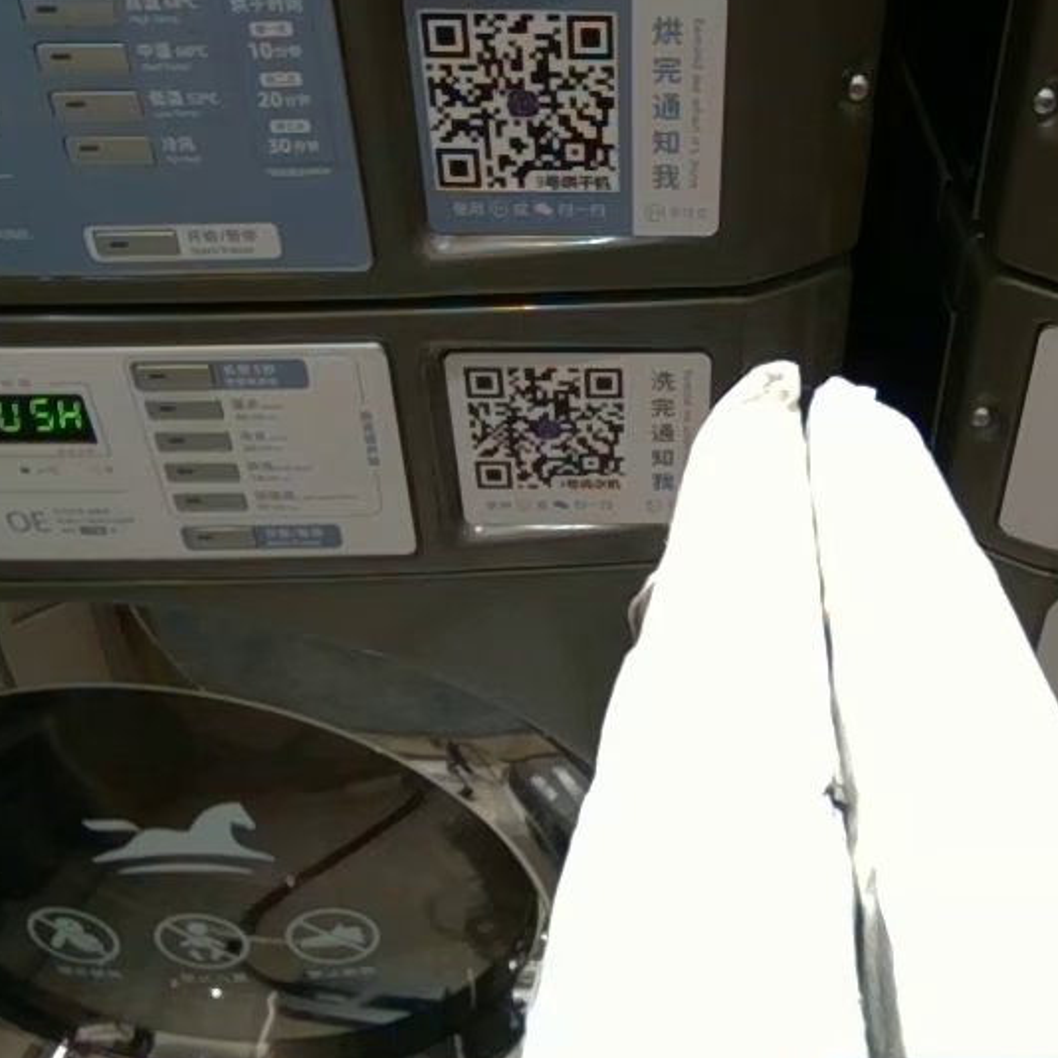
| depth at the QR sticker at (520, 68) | 41 centimetres |
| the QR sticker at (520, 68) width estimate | 6 centimetres |
